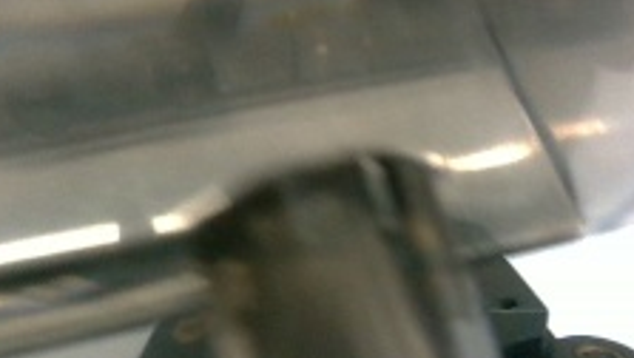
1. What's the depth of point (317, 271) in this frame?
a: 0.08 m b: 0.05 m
a
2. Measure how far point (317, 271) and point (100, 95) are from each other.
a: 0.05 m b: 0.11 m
a
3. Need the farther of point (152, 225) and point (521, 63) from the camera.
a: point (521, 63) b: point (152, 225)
a
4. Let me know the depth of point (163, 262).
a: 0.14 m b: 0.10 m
b
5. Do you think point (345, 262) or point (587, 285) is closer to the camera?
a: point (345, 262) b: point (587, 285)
a
